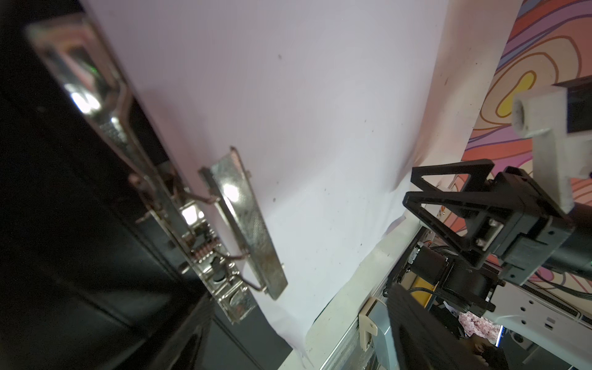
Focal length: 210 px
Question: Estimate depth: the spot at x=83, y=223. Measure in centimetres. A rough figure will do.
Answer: 6

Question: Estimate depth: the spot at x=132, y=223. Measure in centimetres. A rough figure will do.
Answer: 6

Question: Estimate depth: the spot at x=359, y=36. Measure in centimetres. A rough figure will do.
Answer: 9

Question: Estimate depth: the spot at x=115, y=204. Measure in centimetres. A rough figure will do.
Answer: 6

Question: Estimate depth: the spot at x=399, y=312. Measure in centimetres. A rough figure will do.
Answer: 8

